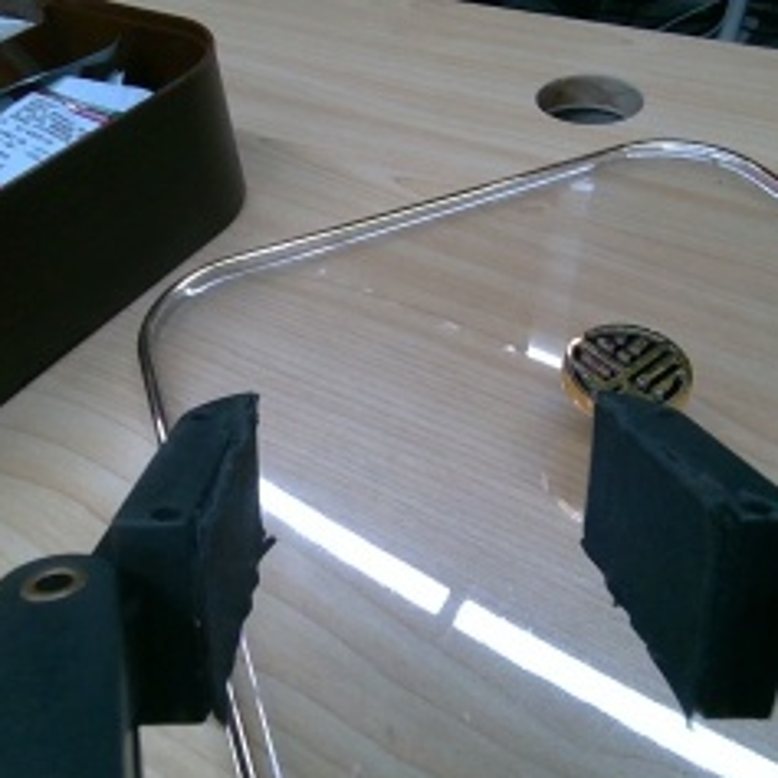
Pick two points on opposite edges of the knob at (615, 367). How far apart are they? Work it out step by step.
Actual span ≈ 3.3 cm
Opposite edges: (562, 367), (691, 367)
Span in the image = 691 - 562 = 129 px
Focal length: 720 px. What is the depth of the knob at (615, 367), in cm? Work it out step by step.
Distance from the camera = focal length × actual span / span in the image = 720 × 3.3 / 129 = 18.4 cm
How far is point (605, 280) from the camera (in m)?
0.256
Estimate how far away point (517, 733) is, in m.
0.159
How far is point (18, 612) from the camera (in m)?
0.062
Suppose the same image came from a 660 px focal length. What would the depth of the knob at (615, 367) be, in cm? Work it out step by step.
Distance from the camera = focal length × actual span / span in the image = 660 × 3.3 / 129 = 16.9 cm
